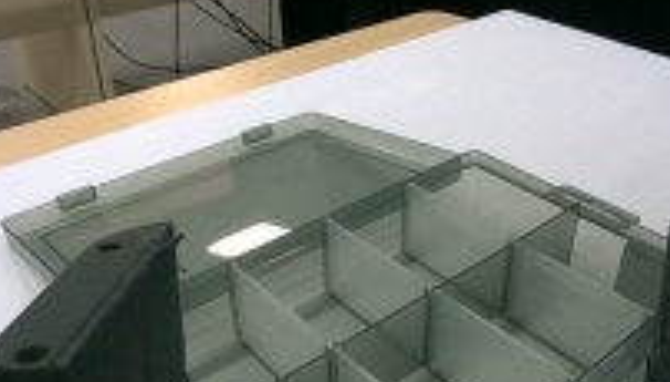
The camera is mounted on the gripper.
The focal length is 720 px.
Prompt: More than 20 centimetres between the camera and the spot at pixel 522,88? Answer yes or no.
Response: yes

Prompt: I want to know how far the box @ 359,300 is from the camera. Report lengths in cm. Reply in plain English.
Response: I'd say 30.8 centimetres.

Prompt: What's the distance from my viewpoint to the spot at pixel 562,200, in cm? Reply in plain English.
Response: I'd say 32.7 centimetres.

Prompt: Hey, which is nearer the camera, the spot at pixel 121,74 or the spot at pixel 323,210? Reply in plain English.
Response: Pretty sure it's the spot at pixel 323,210.

